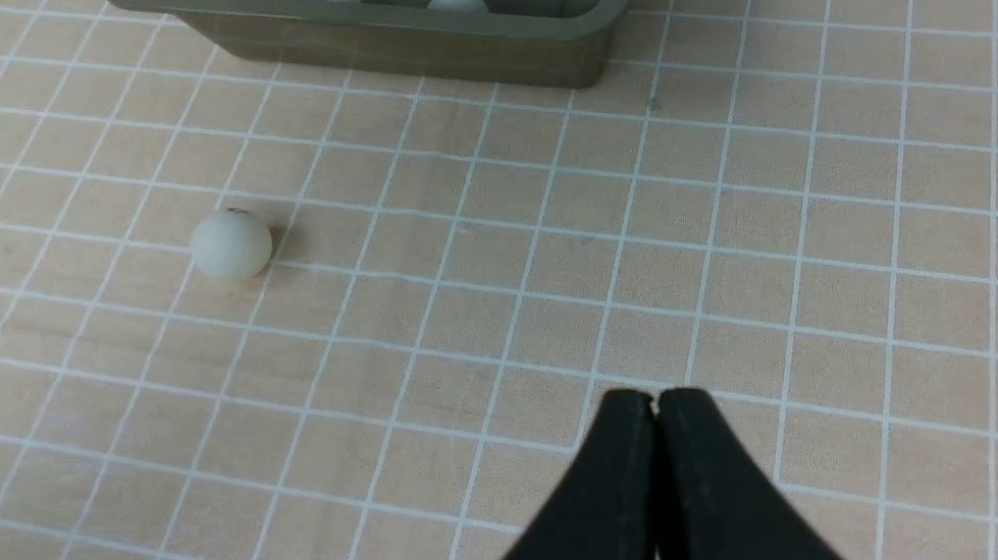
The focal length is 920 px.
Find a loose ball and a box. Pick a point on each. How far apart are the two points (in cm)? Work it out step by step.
Loose ball: pixel (231, 244), depth ≈ 49.4 cm
Box: pixel (390, 28), depth ≈ 47.8 cm
Difference in the image plane ≈ 14.3 cm
Depth difference = 49.4 − 47.8 = 1.6 cm
Total distance = √(difference in the image plane² + depth difference²) = √(14.3² + 1.6²) = 14.4 cm
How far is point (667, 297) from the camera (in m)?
0.485
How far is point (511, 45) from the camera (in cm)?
49.9
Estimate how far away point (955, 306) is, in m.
0.466
